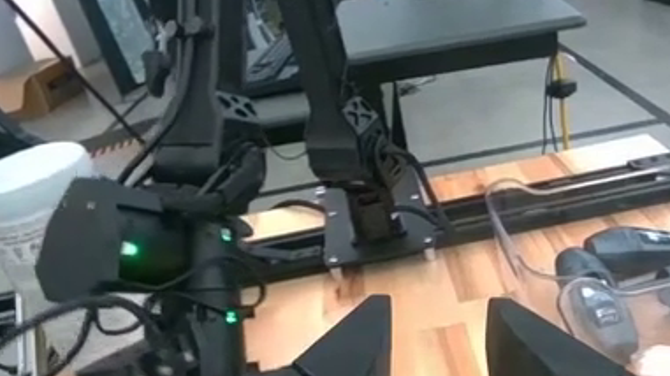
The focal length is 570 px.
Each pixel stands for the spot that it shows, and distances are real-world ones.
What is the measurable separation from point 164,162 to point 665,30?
455.0 centimetres

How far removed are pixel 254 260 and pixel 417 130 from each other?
8.982 feet

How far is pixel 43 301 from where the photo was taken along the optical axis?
53.6 cm

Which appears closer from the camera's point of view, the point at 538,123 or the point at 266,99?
the point at 266,99

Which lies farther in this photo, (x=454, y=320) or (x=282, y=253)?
(x=282, y=253)

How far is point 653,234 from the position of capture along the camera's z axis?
20.13 inches

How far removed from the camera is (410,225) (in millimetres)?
655

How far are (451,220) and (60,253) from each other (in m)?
0.434

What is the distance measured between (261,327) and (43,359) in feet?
0.740

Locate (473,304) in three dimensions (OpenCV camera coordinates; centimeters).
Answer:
(13.7, 11.5, 54.3)

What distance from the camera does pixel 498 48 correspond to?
0.911m

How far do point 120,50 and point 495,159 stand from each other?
3.561m

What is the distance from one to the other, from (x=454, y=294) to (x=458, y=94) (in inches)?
129.18

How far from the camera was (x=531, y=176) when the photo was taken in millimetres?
745

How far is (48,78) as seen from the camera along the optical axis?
5323mm

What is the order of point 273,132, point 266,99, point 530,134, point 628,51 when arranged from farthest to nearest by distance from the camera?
point 628,51 > point 530,134 > point 266,99 > point 273,132

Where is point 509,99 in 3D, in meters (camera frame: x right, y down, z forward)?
(1.070, -0.544, 3.429)

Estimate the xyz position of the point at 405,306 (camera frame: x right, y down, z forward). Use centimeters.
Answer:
(7.2, 12.0, 56.5)

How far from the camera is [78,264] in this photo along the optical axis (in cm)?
34.0

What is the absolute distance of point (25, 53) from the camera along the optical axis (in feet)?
18.382

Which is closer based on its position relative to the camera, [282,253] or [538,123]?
[282,253]

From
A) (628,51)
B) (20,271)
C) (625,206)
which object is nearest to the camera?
(20,271)

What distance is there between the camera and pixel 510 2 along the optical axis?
1.059 metres
